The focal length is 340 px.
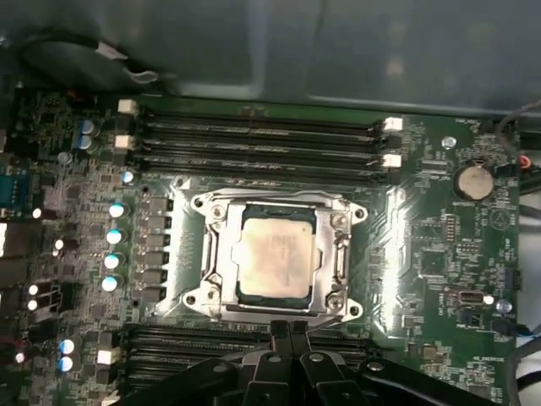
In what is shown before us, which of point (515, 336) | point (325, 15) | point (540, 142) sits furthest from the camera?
point (540, 142)

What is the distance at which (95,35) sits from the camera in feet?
0.484

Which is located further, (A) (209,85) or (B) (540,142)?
(B) (540,142)

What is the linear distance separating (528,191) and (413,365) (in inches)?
5.15

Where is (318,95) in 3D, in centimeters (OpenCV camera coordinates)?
(2.8, -6.4, 19.1)

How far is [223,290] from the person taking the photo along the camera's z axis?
0.612 feet

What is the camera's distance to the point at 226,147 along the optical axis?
0.647 feet

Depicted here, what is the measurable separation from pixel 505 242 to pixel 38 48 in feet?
0.879

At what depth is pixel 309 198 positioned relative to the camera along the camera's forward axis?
7.67 inches

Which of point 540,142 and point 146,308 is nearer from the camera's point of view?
point 146,308

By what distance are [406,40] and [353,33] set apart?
0.071ft

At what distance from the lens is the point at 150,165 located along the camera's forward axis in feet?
0.640

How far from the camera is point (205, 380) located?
0.099 m

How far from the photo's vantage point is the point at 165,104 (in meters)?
0.199

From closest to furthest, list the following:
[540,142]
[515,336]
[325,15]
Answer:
[325,15]
[515,336]
[540,142]

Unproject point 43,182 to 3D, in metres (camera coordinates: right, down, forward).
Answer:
(-0.132, -0.014, 0.195)

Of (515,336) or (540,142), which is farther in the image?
(540,142)

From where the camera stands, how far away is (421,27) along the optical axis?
123 mm

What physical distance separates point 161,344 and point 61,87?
0.159 metres

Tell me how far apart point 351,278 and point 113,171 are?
15.3 centimetres

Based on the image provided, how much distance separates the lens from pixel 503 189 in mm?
199

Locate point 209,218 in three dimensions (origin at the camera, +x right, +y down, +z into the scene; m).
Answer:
(-0.034, 0.007, 0.191)

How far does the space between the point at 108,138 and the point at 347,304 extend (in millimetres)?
169
